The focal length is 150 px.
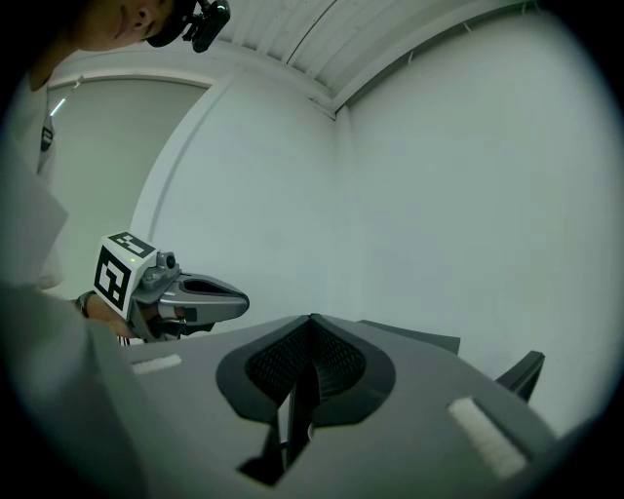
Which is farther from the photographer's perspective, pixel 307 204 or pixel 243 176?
pixel 307 204

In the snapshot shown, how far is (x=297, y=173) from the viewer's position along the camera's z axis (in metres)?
0.823

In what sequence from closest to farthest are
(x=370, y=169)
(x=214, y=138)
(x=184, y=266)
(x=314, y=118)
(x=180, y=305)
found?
1. (x=180, y=305)
2. (x=184, y=266)
3. (x=214, y=138)
4. (x=370, y=169)
5. (x=314, y=118)

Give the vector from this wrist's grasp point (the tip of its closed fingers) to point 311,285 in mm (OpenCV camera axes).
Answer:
(1, 151, 674)

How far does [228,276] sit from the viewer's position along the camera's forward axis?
56.7 cm

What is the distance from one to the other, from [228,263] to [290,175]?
57.4 cm

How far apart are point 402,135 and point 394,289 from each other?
0.828 m

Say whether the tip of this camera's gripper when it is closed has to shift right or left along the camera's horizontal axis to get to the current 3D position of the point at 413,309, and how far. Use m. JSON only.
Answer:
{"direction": "right", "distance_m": 0.411}

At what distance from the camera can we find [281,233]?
2.374ft

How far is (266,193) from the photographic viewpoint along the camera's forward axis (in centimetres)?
70.5

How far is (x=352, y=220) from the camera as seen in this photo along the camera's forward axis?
0.828 meters

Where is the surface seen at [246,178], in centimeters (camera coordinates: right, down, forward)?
(-32.8, -33.9, 65.4)

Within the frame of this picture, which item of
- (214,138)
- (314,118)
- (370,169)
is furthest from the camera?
(314,118)

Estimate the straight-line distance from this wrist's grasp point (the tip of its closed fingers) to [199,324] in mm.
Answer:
129

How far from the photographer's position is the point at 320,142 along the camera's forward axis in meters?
0.971

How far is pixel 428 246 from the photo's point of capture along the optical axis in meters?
0.496

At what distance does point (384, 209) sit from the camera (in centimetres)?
69.4

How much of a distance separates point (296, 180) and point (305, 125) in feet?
1.779

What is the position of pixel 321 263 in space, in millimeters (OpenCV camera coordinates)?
(49, 93, 832)

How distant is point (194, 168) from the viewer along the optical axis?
51.8cm

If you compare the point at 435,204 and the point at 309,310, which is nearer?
the point at 435,204

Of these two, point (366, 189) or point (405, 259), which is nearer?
point (405, 259)

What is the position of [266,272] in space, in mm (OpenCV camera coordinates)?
(-213, 116, 659)

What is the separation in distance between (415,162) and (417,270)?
1.689 feet

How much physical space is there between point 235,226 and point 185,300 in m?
0.546

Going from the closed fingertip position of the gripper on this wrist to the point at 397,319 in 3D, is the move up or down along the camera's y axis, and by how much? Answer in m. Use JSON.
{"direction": "down", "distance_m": 0.252}

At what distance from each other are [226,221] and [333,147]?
99.5 centimetres
